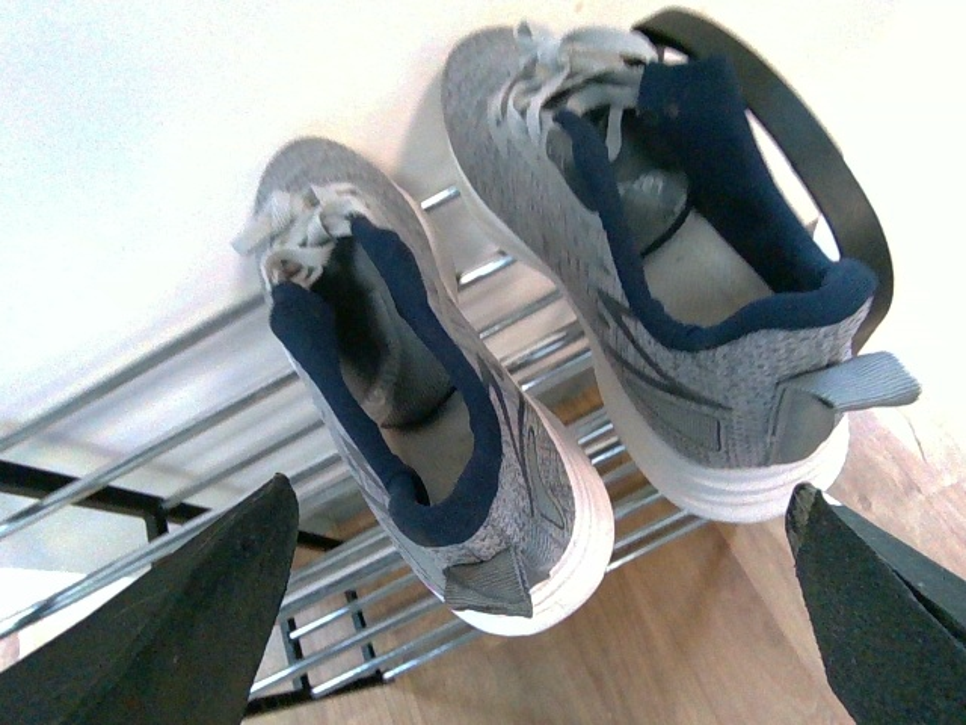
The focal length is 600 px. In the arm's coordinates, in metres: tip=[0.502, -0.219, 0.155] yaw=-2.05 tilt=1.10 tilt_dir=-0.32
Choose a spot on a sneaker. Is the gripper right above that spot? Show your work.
Sneaker: pixel (488, 497)
Spot straight below the gripper: (651, 701)
Error right in the image ≈ -0.021 m
Error up in the image ≈ 0.019 m
Image right, in the arm's axes = (cos(yaw), sin(yaw)) = (cos(-2.05), sin(-2.05)) = (-0.461, -0.887)
Image up, in the arm's axes = (-sin(yaw), cos(yaw)) = (0.887, -0.461)
Move = error right × image right + error up × image up = -0.021 × (-0.461, -0.887) + 0.019 × (0.887, -0.461) = (0.027, 0.010) m
Target = tip + move = (0.502, -0.219) + (0.027, 0.010) = (0.529, -0.209) m
Distance to move = √(0.027² + 0.010²) = 0.029 m
Lined up (within 0.02 m)? 0.029 ≥ 0.02, so no
